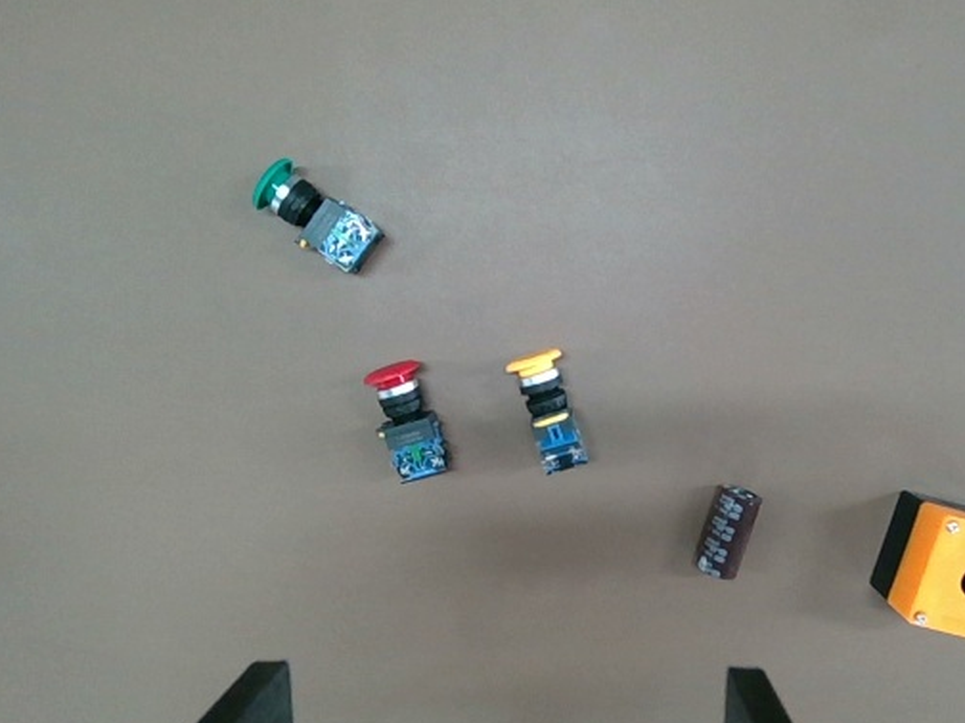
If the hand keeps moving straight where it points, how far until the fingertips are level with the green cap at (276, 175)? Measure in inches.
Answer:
Looks like 12.8 inches.
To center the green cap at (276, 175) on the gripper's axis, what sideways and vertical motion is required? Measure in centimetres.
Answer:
Move the gripper 16.7 centimetres left and 17.6 centimetres up.
